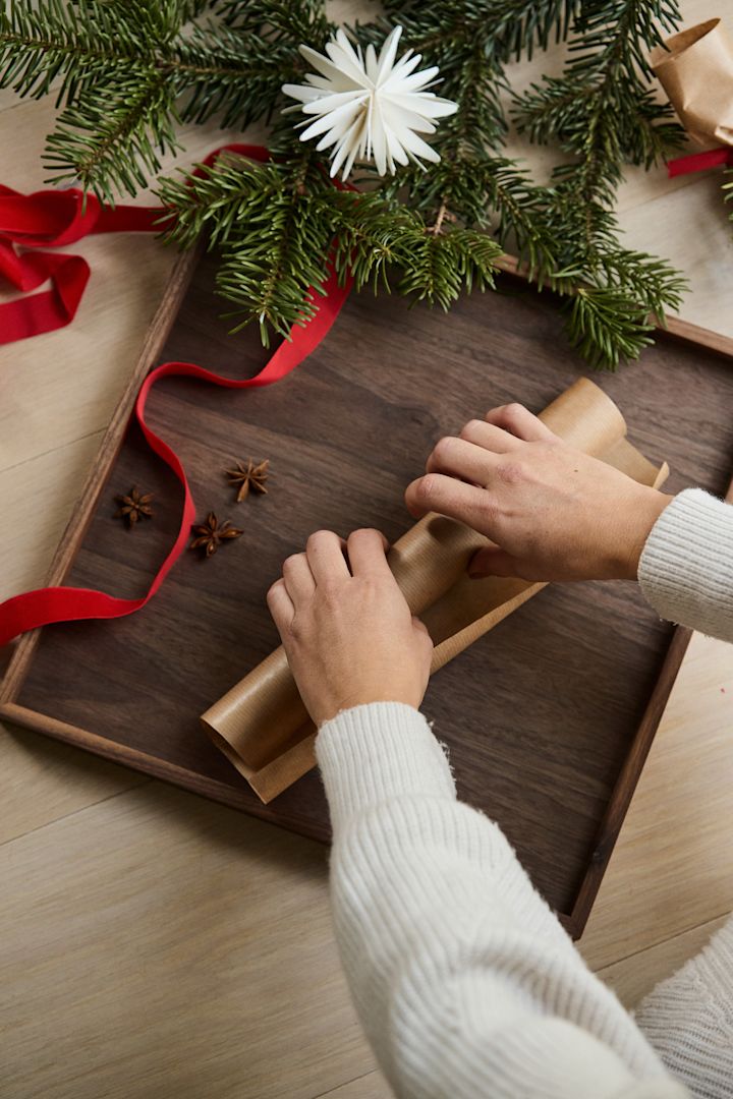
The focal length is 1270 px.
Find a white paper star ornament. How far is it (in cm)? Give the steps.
Position in the image: (369, 104)
Endpoints: (287, 83), (434, 129)
Size in pixels = sqrt((434 - 287)^2 + (129 - 83)^2) = 154 px
Actual size ≈ 9.1 cm
Distance = focal length * actual size / size in pixels = 1270 * 9.1 / 154 = 75.0 cm
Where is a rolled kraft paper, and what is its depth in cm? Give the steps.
Position in the image: (429, 592)
Endpoints: (234, 764), (623, 421)
Size in pixels = sqrt((623 - 234)^2 + (764 - 421)^2) = 519 px
Actual size ≈ 31.2 cm
Distance = focal length * actual size / size in pixels = 1270 * 31.2 / 519 = 76.3 cm
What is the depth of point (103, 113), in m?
0.773
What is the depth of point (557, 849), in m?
0.786
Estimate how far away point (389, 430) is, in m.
0.817
